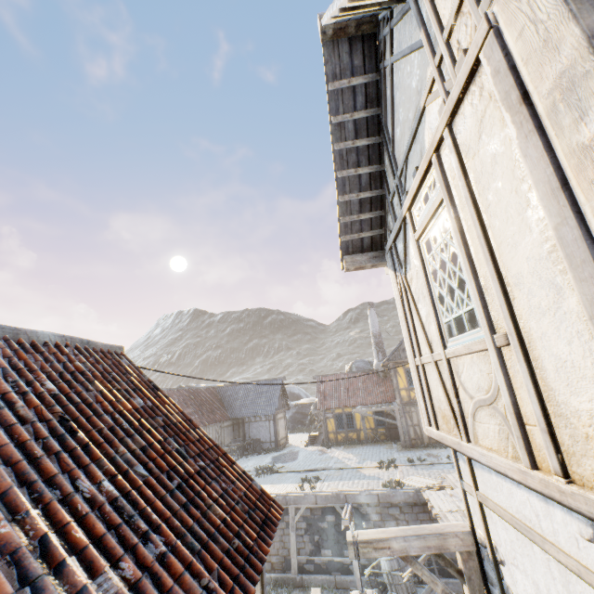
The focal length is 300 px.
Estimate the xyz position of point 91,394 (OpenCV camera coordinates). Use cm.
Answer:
(-277, 132, 400)

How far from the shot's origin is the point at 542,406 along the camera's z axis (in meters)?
1.90

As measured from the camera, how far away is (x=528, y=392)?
6.52 ft

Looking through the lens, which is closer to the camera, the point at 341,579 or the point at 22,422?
the point at 22,422

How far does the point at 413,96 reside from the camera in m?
3.53

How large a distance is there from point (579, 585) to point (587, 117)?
9.87ft

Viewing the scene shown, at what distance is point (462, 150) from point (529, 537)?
131 inches

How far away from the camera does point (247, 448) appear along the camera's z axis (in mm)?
24844

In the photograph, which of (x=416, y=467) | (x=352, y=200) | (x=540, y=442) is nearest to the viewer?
(x=540, y=442)

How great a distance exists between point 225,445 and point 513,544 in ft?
85.8

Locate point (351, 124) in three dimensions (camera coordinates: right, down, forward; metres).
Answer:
(0.89, -2.83, 4.88)

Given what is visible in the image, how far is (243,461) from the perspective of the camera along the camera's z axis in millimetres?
22766

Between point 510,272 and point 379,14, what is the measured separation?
14.2 feet

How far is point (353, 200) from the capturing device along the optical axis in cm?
534

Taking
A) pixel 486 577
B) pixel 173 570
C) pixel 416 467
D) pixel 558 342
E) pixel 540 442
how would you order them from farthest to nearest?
pixel 416 467 > pixel 486 577 > pixel 173 570 > pixel 540 442 > pixel 558 342

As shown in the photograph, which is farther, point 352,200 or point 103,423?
point 352,200

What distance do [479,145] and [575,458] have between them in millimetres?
2138

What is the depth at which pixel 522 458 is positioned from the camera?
2.15 meters

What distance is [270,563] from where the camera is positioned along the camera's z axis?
13531 millimetres

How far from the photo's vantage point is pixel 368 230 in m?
5.56

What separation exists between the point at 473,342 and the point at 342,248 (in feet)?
11.2

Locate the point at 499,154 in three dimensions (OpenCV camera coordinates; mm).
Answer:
(1371, -963, 2008)

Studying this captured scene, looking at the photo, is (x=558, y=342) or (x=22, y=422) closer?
(x=558, y=342)
